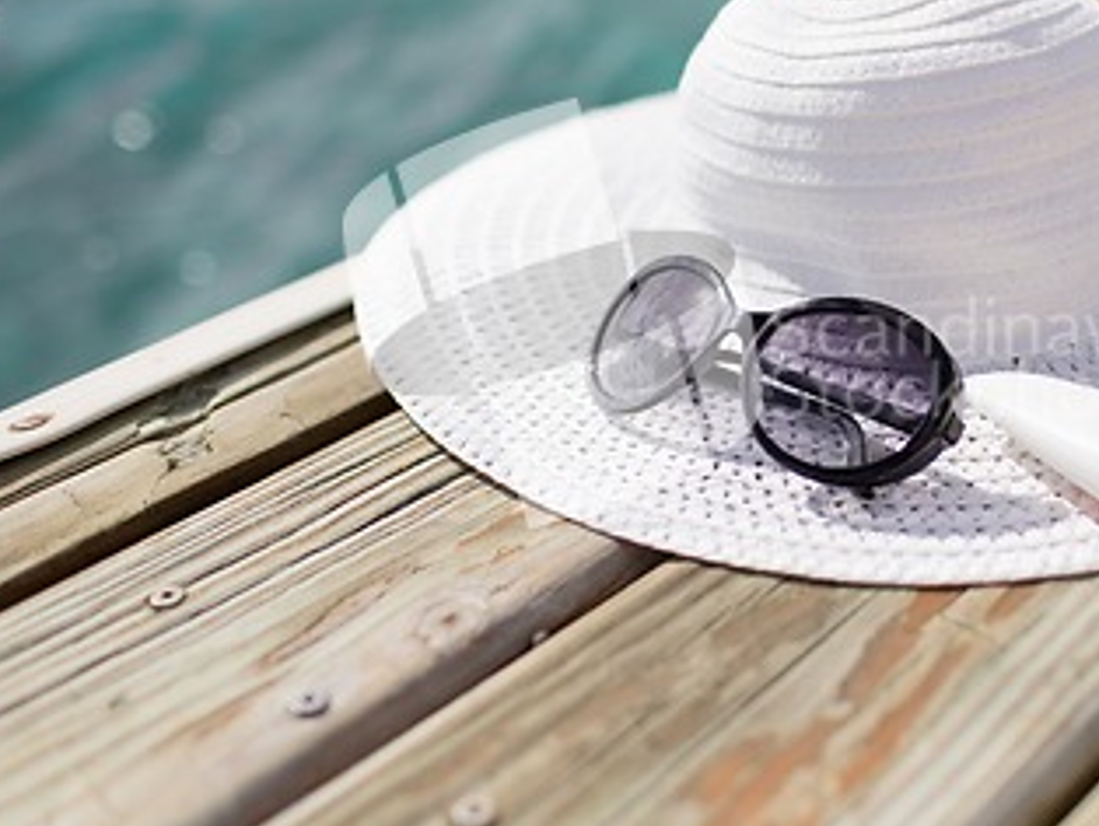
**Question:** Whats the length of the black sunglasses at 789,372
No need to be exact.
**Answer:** 14 cm

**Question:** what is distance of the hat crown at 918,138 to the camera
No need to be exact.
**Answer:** 88 cm

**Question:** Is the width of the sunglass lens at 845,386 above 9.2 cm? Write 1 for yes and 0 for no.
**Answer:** 0

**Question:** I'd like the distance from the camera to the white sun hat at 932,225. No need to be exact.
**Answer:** 89 cm

